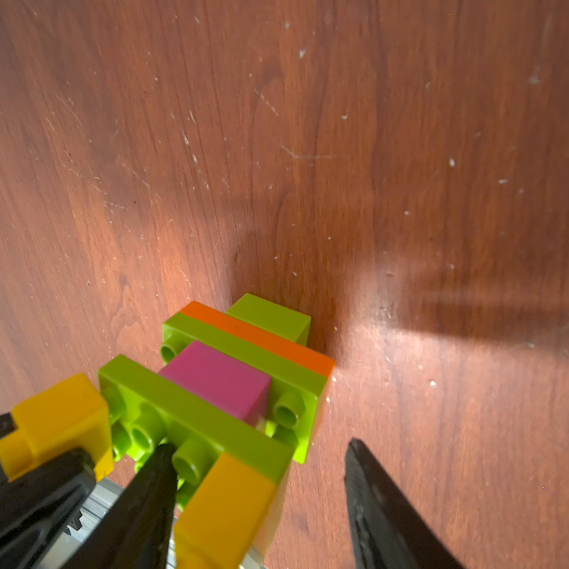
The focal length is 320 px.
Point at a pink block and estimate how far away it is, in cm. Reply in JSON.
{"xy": [233, 386], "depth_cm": 9.6}
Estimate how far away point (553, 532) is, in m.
0.116
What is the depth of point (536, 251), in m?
0.089
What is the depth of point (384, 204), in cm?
10.3
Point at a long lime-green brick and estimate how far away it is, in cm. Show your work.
Pixel: (192, 417)
Edges: (98, 377), (282, 478)
Apparent span = sqrt((282 - 98)^2 + (478 - 377)^2) = 210 px
True span: about 5.9 cm
Depth = focal length * true span / apparent span = 320 * 5.9 / 210 = 9.0 cm
